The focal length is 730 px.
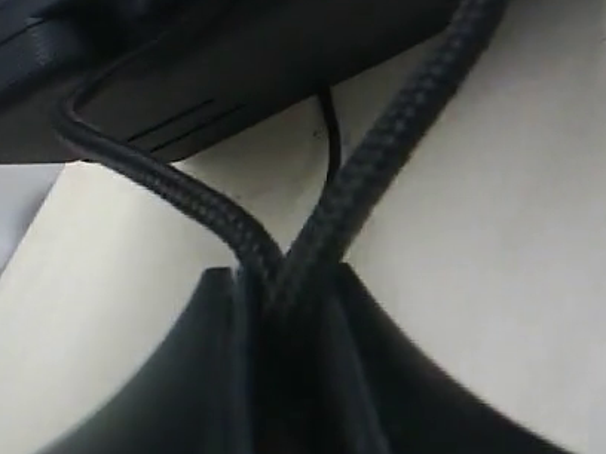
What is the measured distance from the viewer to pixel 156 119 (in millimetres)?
327

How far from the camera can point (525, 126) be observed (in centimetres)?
34.9

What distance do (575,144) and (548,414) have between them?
0.118 meters

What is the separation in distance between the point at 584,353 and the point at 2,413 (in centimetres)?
32.8

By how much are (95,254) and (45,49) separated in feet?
0.807

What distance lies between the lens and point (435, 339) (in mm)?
335

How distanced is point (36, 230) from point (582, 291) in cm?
34.1

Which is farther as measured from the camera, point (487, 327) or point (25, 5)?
point (487, 327)

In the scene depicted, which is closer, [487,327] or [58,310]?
[487,327]

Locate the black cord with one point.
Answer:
[428, 89]

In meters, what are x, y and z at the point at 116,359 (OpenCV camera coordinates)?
(-0.105, 0.074, 0.417)

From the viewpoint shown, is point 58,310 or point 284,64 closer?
point 284,64

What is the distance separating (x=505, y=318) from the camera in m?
0.324

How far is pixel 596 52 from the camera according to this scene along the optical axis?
13.55 inches

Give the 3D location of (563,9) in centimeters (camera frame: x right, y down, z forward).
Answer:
(12.8, -10.7, 35.9)

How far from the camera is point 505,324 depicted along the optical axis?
323mm

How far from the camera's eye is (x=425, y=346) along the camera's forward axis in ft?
1.103

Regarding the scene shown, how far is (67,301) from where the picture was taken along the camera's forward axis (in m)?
0.450
